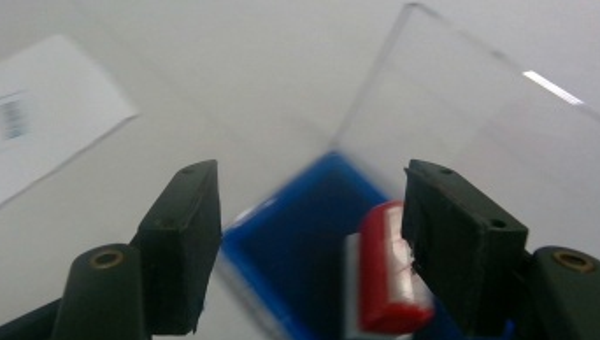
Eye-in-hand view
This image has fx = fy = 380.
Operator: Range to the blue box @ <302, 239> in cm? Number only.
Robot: 18.5
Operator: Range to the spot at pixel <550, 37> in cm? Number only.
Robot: 29.3
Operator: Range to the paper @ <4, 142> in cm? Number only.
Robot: 21.7
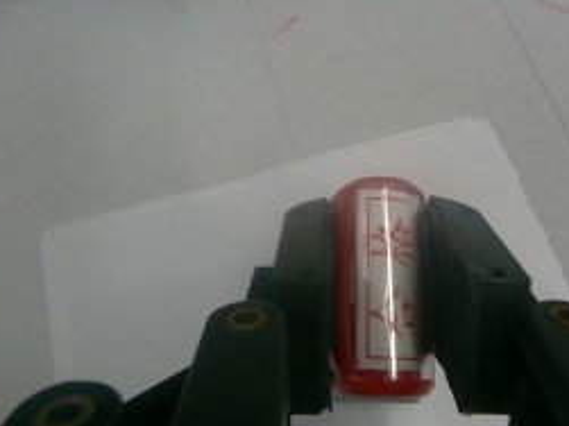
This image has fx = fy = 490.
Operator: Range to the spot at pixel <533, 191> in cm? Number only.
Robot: 15.4
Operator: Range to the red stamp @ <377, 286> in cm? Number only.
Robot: 8.6
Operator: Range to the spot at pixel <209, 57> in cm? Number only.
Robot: 17.8
